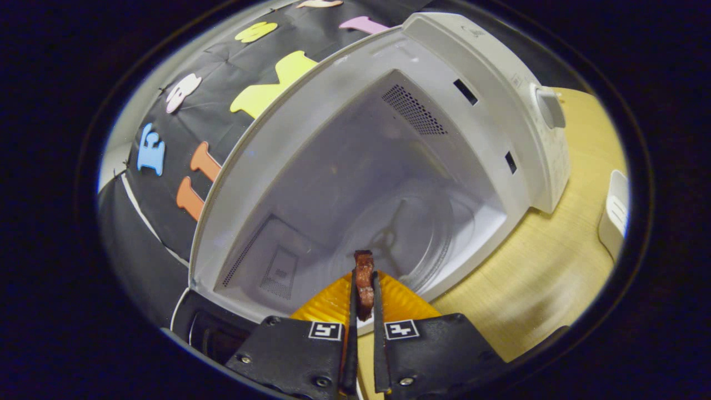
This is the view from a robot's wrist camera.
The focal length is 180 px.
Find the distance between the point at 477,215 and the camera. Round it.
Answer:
18 centimetres
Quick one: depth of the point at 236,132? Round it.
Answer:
44 centimetres
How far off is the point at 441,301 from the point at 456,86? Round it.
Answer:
26 centimetres
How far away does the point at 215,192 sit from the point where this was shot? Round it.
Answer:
8 centimetres
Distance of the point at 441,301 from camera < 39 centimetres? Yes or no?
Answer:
Yes
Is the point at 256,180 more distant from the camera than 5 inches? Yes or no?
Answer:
No
